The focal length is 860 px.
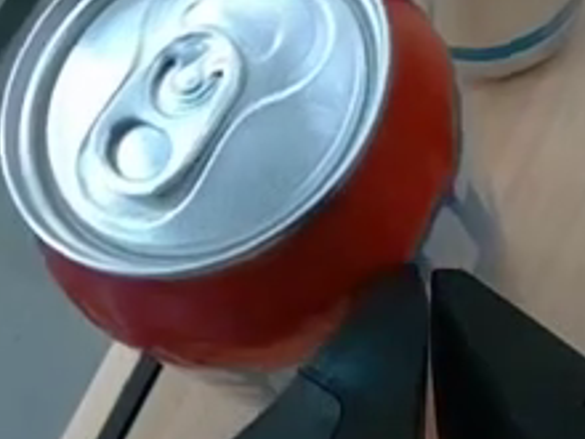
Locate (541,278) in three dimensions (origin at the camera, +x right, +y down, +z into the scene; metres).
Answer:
(0.061, 0.014, 0.211)

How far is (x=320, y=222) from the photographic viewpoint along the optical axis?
104mm

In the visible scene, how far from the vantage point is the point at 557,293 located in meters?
0.21

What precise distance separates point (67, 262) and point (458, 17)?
13.0cm

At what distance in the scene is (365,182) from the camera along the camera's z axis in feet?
0.34

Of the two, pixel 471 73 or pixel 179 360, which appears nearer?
pixel 179 360

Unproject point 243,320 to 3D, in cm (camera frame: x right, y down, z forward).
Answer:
(-0.6, 1.2, 11.0)

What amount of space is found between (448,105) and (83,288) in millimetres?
54

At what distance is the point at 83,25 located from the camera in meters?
0.12

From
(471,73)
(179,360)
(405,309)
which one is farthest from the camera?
(471,73)

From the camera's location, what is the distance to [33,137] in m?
0.12

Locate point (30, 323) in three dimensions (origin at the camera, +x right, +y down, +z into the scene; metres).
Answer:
(-0.390, 0.153, 1.333)

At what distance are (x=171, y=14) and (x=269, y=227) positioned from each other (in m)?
0.04

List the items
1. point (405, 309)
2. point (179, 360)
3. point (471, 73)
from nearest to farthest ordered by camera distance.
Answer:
point (405, 309)
point (179, 360)
point (471, 73)

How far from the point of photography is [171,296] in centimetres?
10.8

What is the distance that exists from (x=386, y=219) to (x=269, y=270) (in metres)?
0.02

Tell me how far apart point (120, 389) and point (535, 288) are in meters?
0.13

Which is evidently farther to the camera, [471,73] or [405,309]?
[471,73]

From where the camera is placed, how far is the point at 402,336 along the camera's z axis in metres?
0.08

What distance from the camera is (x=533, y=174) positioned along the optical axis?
220mm

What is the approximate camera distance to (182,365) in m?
0.12
